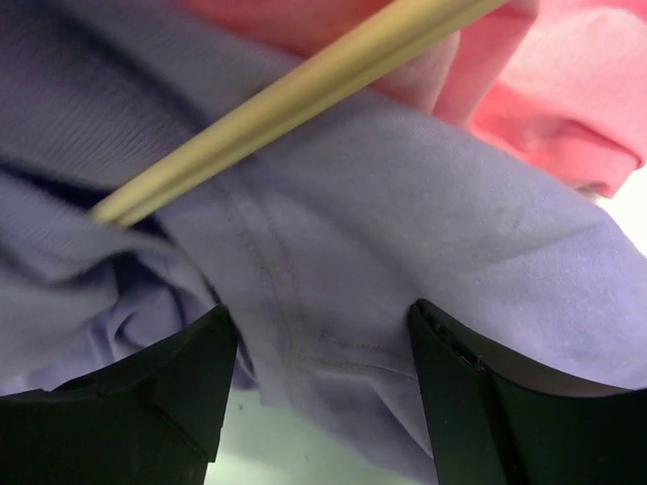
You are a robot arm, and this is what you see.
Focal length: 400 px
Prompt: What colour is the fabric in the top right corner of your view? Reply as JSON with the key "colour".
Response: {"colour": "coral pink"}

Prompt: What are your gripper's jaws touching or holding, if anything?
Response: The jaws are open and up against the purplish fabric, but they don't appear to be clamped shut on anything.

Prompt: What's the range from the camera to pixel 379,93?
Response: 9.8cm

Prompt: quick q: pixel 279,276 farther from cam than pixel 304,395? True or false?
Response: false

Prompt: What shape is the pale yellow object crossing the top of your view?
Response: It is long, straight and thin, like a rod or bar.

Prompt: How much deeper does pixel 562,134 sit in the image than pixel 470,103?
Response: 3.6cm

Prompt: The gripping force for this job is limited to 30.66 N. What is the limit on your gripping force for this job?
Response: 30.66 N

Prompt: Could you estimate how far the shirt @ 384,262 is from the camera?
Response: 12.8cm

